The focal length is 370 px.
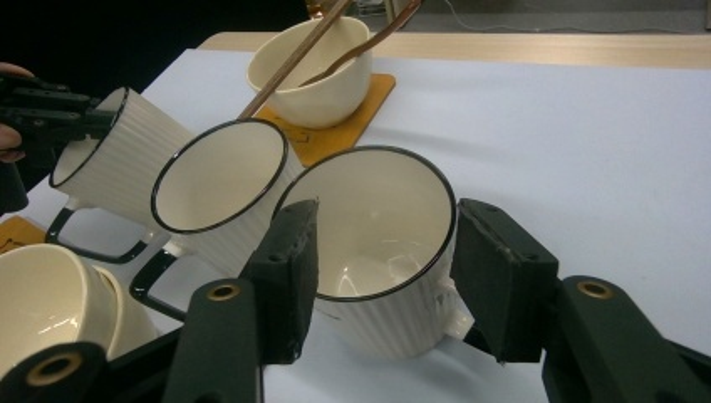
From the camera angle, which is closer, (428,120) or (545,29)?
(428,120)

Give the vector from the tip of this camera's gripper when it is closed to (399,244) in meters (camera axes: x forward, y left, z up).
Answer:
(0.138, -0.022, -0.020)

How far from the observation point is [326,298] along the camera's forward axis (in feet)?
0.48

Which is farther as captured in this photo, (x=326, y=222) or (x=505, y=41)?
(x=505, y=41)

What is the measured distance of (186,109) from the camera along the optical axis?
46.9 centimetres

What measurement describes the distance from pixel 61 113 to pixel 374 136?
0.25 meters

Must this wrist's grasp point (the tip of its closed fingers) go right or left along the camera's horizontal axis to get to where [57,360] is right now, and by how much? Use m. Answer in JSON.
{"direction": "left", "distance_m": 0.056}

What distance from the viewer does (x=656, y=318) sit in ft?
0.64

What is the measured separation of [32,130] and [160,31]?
4.142ft

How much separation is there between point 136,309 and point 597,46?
47.2 centimetres

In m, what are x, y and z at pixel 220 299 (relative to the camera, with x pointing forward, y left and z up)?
(0.069, 0.025, -0.018)

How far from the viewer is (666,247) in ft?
0.71

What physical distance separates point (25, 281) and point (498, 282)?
283 mm

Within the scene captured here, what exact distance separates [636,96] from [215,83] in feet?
1.54

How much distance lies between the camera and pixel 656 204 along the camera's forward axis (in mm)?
233

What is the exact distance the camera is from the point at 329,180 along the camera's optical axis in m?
0.20

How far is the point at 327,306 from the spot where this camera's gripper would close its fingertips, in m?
0.06

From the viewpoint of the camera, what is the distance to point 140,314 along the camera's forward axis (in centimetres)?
23.4

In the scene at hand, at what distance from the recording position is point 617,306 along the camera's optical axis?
6.1 cm

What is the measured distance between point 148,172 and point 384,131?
0.654ft

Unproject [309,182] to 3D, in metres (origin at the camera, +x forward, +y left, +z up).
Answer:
(0.198, 0.024, 0.011)

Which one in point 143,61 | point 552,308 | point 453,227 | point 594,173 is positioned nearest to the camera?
point 552,308

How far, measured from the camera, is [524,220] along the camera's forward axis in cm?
25.0

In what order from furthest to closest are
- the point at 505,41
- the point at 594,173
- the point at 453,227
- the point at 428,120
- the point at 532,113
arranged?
the point at 505,41 > the point at 428,120 > the point at 532,113 > the point at 594,173 > the point at 453,227

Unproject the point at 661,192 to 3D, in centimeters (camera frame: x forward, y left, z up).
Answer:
(23.6, -20.1, 0.7)

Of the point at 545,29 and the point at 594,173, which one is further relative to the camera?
the point at 545,29

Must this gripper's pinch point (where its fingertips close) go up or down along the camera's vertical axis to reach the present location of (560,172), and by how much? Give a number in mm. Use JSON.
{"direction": "up", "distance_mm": 31}
